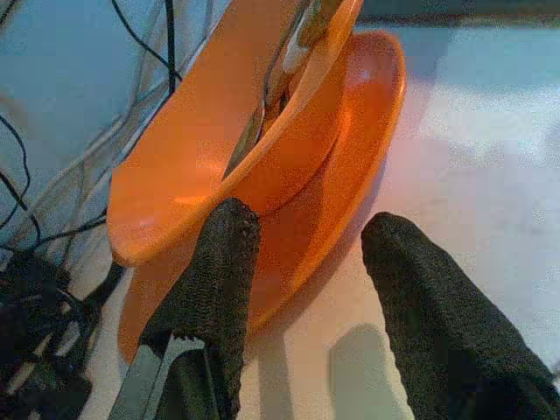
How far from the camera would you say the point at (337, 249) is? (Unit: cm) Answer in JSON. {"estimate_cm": 15.0}
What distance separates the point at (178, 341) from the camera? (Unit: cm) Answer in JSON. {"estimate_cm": 6.1}
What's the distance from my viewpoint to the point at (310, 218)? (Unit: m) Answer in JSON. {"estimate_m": 0.174}
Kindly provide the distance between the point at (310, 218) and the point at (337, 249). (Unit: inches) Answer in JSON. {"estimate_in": 1.1}
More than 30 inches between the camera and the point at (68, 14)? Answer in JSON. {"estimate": false}
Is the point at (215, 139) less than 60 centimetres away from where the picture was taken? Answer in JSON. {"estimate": true}
